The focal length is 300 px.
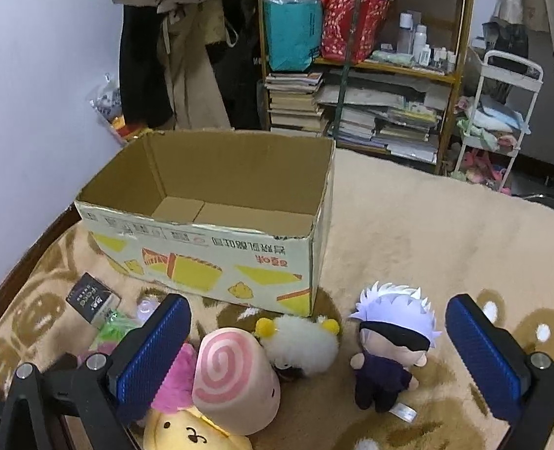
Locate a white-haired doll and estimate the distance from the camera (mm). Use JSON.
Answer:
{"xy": [389, 350], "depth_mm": 216}

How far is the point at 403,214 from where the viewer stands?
369mm

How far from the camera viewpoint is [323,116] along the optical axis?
41.35 inches

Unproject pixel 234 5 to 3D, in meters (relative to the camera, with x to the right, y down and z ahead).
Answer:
(-0.191, -0.814, 0.914)

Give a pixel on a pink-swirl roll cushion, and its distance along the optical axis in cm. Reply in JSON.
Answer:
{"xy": [234, 379], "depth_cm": 18.9}

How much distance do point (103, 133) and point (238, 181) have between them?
3.370 feet

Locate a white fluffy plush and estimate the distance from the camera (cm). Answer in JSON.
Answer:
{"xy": [303, 345], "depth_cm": 21.7}

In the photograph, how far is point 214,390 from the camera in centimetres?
18.3

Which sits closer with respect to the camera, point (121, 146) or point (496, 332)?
point (496, 332)

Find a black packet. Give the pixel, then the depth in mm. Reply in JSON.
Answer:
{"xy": [92, 303], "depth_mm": 283}

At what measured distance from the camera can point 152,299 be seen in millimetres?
306

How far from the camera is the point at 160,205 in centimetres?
40.8

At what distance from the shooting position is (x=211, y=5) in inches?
32.76

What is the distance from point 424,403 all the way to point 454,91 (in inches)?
36.78

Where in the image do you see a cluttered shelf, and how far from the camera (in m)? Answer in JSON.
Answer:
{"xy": [359, 46], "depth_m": 0.807}

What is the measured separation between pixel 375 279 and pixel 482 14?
1137 mm

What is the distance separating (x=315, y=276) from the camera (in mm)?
253

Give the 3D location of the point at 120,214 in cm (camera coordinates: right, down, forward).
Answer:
(-13.4, -0.7, 23.5)

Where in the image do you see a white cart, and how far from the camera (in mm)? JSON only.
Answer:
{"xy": [497, 119], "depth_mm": 687}

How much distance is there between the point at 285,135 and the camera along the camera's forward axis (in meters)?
0.30

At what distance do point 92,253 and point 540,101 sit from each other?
60.19 inches

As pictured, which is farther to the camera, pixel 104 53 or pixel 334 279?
pixel 104 53

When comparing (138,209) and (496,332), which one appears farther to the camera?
(138,209)
